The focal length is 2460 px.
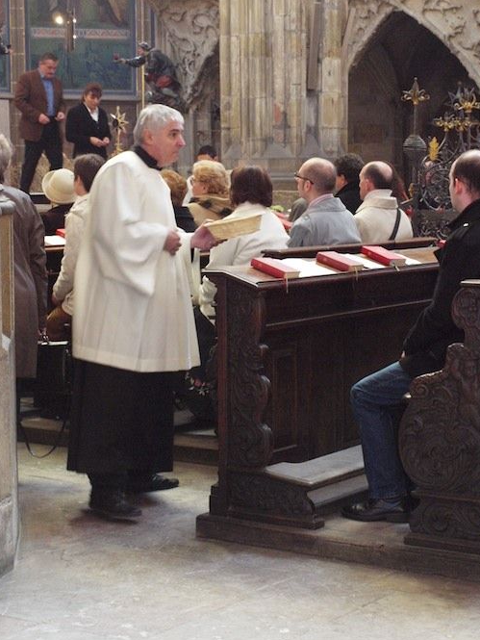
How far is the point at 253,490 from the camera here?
10.4 metres

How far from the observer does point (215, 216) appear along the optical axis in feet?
43.5

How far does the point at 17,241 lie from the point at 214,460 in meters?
1.63

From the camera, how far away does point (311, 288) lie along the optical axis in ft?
35.8

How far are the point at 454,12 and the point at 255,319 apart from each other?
981 inches

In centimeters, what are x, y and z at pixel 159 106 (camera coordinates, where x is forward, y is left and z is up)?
(1133, 37, 98)

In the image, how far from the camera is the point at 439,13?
34.7 metres

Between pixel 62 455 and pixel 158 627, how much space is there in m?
4.85

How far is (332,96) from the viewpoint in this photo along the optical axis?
2266 centimetres

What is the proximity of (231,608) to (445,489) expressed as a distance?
46.3 inches

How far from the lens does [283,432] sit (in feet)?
36.1

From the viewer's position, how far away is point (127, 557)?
988 centimetres

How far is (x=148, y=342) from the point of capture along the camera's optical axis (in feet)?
35.4

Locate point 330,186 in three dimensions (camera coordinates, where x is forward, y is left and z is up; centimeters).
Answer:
(1250, -46, 68)

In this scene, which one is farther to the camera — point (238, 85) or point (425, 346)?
point (238, 85)

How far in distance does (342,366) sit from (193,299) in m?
2.04

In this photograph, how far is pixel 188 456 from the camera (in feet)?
42.3

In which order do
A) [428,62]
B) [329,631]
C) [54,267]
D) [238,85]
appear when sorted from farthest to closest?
[428,62], [238,85], [54,267], [329,631]

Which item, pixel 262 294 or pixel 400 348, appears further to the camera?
pixel 400 348

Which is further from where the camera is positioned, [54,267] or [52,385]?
[54,267]

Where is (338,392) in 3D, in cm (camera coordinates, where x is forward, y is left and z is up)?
(1162, -46, -34)

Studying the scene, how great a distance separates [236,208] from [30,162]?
13.2 meters

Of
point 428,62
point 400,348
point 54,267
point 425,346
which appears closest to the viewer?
point 425,346
